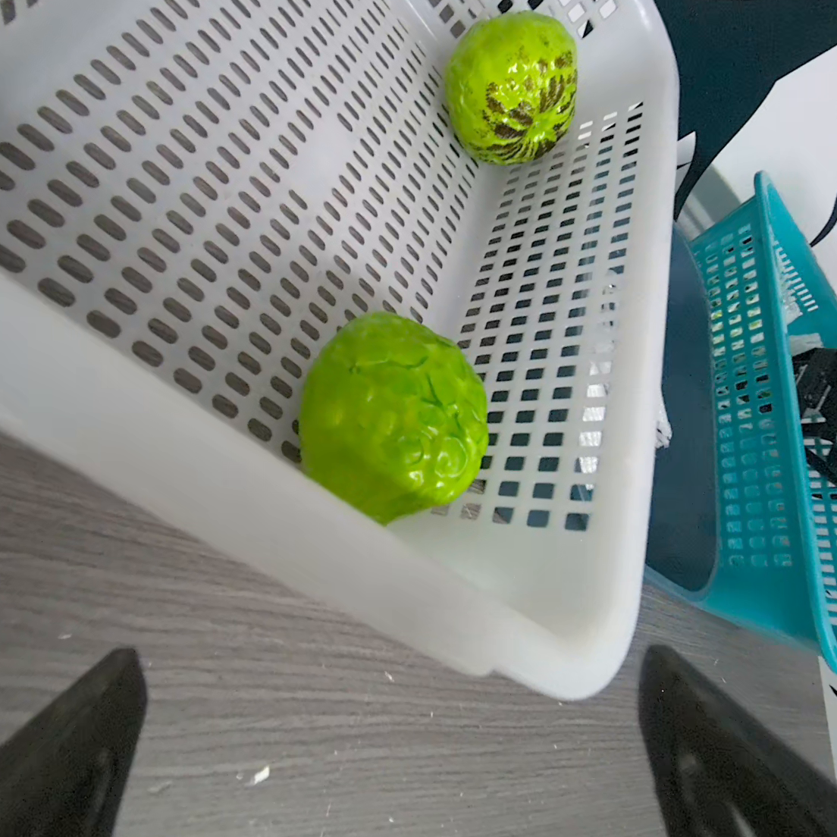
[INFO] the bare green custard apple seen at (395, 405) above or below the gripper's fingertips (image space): Above.
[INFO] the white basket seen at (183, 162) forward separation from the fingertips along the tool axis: 15.6 cm.
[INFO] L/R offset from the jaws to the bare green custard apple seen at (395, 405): 0.5 cm right.
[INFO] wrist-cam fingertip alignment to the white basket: 7.8 cm left and 7.3 cm up.
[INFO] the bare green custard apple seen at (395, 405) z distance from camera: 16.4 cm.
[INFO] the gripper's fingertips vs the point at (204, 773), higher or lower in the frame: Higher.
